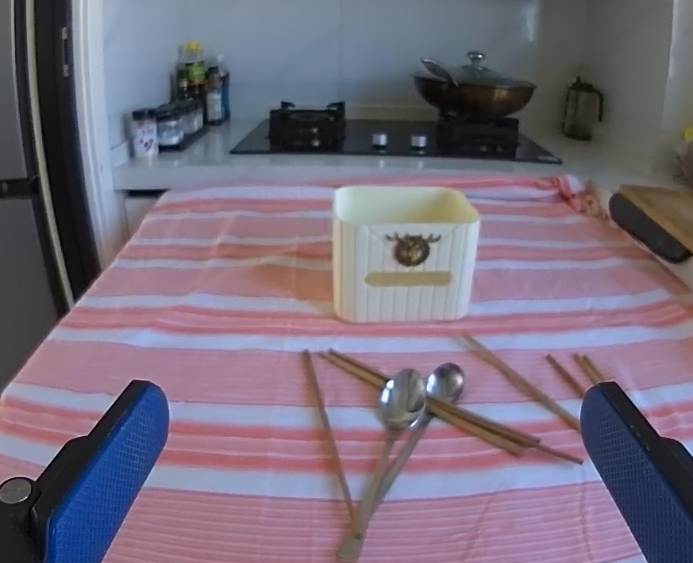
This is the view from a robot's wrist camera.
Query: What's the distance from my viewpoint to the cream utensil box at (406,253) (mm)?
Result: I'd estimate 518 mm.
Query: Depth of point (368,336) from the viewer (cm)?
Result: Approximately 53.8 cm.
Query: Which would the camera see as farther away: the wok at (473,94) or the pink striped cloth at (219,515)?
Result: Farther: the wok
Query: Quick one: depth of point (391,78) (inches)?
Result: Its depth is about 54.7 in.
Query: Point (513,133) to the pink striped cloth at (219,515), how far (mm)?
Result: I get 1086 mm.
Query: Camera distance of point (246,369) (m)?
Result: Close to 0.482 m.
